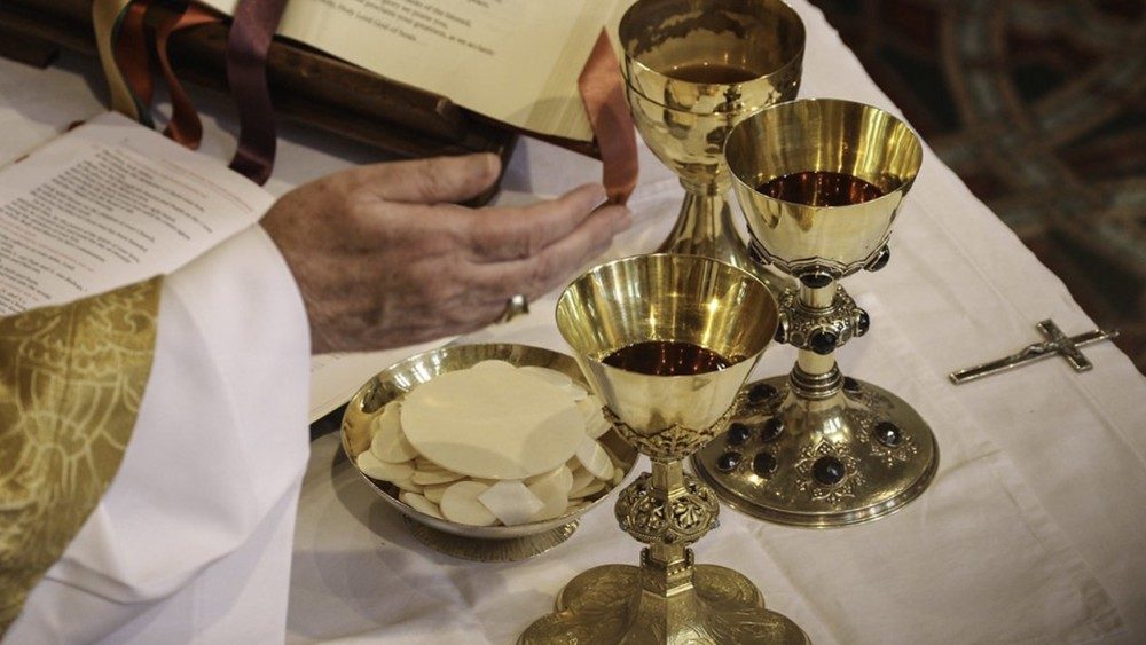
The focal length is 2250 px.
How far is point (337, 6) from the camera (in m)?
1.382
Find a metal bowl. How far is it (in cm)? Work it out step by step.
Pixel: (442, 527)
Opposite edges: (378, 374), (566, 536)
Span in pixels = √((566 − 378)² + (536 − 374)²) = 248 px
True span ≈ 12.6 cm
Depth = focal length × true span ÷ span in pixels = 2250 × 12.6 ÷ 248 = 114.3 cm
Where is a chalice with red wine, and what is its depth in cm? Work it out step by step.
Pixel: (819, 241)
Opposite edges: (819, 526), (823, 100)
Span in pixels = √((823 − 819)² + (526 − 100)²) = 426 px
True span ≈ 21.8 cm
Depth = focal length × true span ÷ span in pixels = 2250 × 21.8 ÷ 426 = 115.1 cm
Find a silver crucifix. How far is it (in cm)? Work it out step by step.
Pixel: (1041, 353)
Opposite edges: (950, 377), (1117, 331)
Span in pixels = √((1117 − 950)² + (377 − 331)²) = 173 px
True span ≈ 9.5 cm
Depth = focal length × true span ÷ span in pixels = 2250 × 9.5 ÷ 173 = 123.6 cm
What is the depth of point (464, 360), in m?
1.192
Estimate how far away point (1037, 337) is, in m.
1.250
